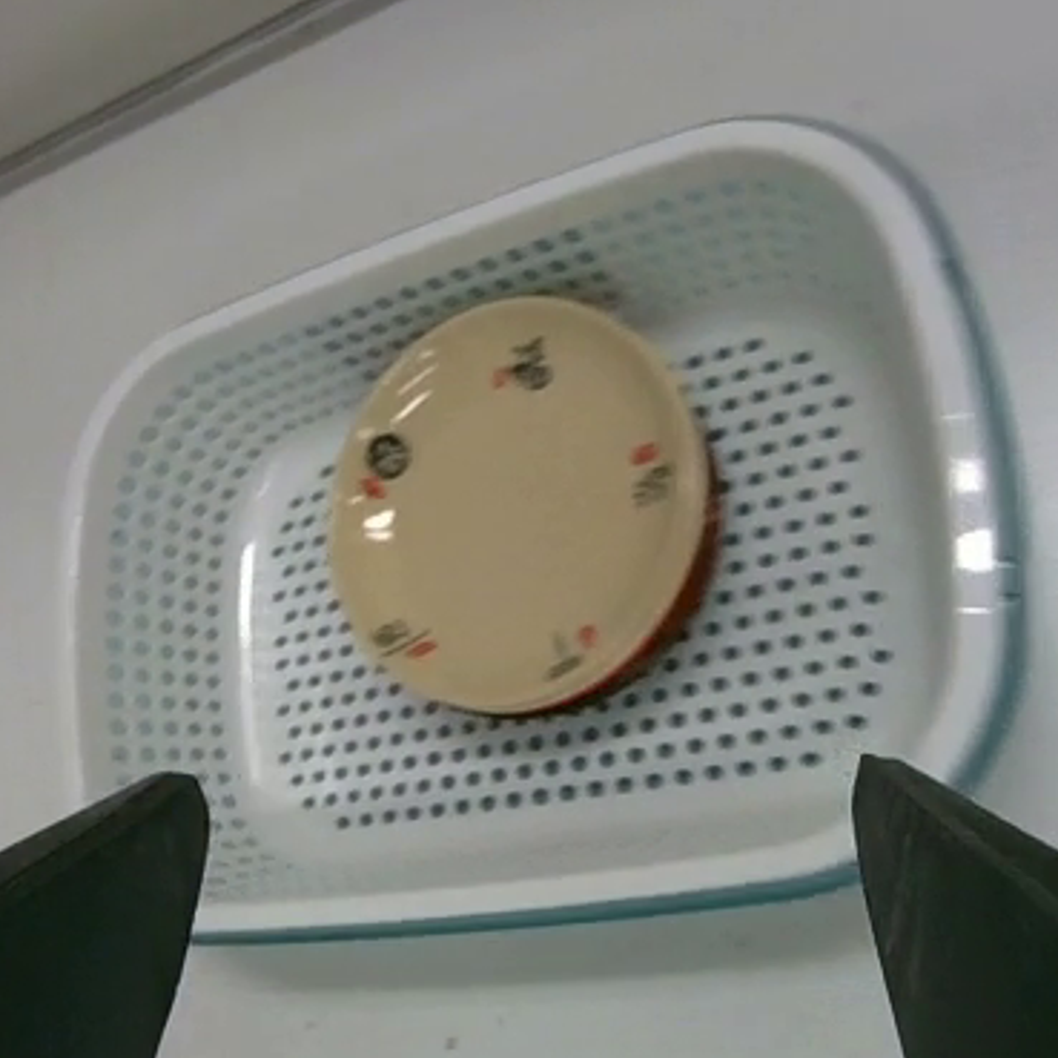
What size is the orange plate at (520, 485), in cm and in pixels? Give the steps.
Real span ≈ 15.2 cm
Opposite edges: (521, 299), (521, 712)
Apparent span = 712 − 299 = 413 px
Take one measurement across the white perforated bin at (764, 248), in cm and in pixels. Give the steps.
Real span ≈ 24.4 cm
Opposite edges: (496, 200), (576, 915)
Apparent span = √((576 − 496)² + (915 − 200)²) = 719 px
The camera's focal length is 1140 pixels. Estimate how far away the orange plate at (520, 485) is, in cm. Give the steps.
Depth = focal length × real span / apparent span = 1140 × 15.2 / 413 = 42.0 cm
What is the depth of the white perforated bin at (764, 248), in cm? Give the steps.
Depth = focal length × real span / apparent span = 1140 × 24.4 / 719 = 38.7 cm
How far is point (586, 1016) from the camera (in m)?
0.42
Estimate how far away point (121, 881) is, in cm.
12.1
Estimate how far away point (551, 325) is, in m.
0.41
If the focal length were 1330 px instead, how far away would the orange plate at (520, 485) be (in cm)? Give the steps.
Depth = focal length × real span / apparent span = 1330 × 15.2 / 413 = 48.9 cm
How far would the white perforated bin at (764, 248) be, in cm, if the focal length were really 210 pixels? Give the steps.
Depth = focal length × real span / apparent span = 210 × 24.4 / 719 = 7.1 cm
